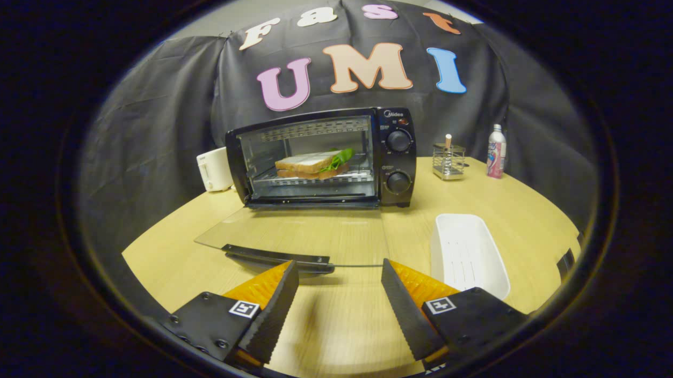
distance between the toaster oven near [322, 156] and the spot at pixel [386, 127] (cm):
13.9
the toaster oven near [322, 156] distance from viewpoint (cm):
32.9
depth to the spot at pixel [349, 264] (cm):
18.8
